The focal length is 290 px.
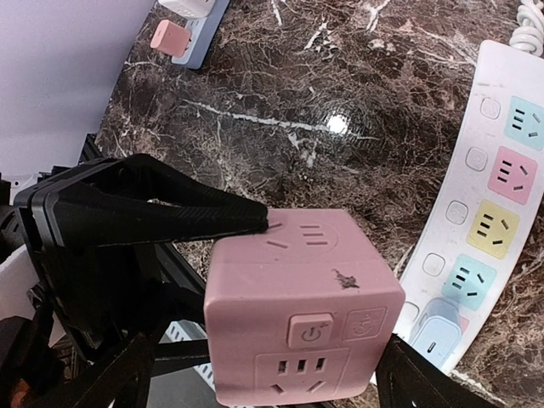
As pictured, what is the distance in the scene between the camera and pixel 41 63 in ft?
1.376

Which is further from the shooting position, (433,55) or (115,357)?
(433,55)

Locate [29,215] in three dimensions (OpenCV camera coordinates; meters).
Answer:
(-0.097, 0.004, 0.093)

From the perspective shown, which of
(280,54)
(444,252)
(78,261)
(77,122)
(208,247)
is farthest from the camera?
(77,122)

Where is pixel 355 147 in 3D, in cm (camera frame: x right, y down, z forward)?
(8.3, -5.2, 25.3)

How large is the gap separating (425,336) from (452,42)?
0.245 m

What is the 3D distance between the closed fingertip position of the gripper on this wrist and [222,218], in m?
0.050

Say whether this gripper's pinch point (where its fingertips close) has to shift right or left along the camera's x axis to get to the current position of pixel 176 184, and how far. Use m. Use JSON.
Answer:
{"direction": "left", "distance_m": 0.039}

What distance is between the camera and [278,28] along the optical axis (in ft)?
0.998

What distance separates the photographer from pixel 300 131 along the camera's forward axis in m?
0.286

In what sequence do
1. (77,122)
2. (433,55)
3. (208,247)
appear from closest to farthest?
(433,55)
(208,247)
(77,122)

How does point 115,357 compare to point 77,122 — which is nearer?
point 115,357

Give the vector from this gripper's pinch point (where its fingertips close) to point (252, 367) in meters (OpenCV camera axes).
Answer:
(-0.004, 0.000, -0.011)

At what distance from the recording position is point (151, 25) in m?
0.469

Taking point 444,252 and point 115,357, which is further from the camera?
point 444,252

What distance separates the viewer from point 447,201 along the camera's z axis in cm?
18.3

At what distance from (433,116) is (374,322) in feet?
0.678

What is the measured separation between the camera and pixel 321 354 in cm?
8.2

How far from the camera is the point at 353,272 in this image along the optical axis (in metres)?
0.083

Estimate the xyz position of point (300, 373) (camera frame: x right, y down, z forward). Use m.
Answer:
(0.012, 0.056, 0.085)

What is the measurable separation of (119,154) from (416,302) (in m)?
0.515

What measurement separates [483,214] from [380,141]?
0.362 feet

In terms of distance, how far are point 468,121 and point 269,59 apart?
0.227m

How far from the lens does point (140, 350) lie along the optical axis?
8.5 centimetres

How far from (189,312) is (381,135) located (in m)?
0.209

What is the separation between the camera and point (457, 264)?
176 millimetres

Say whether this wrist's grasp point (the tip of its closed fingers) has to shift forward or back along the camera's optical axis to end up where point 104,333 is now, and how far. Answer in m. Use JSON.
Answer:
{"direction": "forward", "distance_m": 0.036}
